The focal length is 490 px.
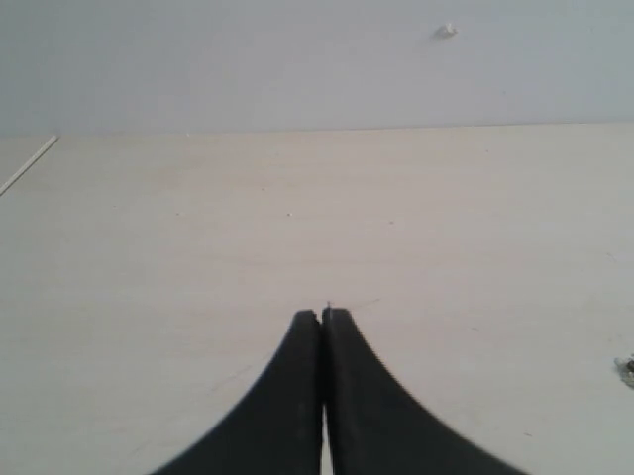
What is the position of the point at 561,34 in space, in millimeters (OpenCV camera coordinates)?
(302, -223, 604)

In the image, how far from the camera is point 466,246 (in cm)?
45.4

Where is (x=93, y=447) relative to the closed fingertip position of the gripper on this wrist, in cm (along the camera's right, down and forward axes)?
(-13.8, 11.1, 18.2)

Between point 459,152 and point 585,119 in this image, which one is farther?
point 585,119

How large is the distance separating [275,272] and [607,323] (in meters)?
0.264

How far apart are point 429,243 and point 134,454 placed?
295mm

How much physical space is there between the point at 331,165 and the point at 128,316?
0.301 m

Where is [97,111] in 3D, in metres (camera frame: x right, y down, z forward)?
(-0.300, -0.144, 0.677)

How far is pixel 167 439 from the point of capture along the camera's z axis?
305 millimetres

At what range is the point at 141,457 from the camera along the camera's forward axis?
296mm

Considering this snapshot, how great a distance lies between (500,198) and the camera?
1.712ft

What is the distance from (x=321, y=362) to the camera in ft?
0.305

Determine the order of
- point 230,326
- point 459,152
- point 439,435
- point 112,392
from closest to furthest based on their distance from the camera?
point 439,435, point 112,392, point 230,326, point 459,152

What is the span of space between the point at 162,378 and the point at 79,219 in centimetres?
24.9

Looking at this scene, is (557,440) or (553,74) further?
(553,74)

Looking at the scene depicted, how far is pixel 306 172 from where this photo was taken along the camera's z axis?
0.587 meters

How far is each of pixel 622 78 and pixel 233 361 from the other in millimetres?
608

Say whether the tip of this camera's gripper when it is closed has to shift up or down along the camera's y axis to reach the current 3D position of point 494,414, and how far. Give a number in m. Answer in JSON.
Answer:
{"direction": "down", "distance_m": 0.093}

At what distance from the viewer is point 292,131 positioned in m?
0.689

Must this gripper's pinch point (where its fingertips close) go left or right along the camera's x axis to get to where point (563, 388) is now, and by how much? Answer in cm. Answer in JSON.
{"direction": "right", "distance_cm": 16.1}

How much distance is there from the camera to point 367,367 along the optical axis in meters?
0.087

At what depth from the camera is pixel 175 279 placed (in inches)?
16.95

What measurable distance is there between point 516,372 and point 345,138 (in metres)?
0.404

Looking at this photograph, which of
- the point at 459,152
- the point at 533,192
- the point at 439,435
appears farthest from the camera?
the point at 459,152

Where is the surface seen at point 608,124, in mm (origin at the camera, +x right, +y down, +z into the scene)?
(398, -124, 668)

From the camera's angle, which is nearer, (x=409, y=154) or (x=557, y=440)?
(x=557, y=440)

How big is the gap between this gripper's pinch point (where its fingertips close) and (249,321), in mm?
276
